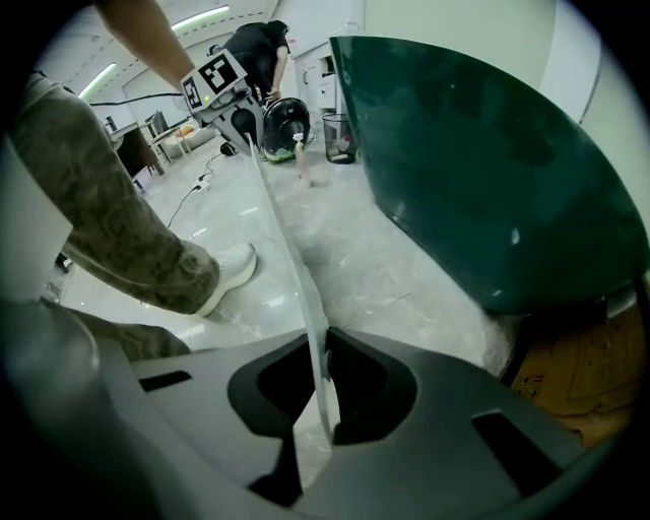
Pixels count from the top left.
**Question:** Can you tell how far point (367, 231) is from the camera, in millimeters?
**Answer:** About 575 millimeters.

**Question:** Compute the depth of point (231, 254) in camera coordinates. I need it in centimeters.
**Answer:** Its depth is about 50.1 centimeters.

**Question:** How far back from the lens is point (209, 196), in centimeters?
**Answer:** Point (209, 196) sits about 75.8 centimeters away.

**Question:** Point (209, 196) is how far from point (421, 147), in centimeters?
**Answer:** I get 105.4 centimeters.

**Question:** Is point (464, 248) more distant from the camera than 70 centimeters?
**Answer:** No.

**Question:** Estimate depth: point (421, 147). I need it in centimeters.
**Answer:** 30.0 centimeters or so.

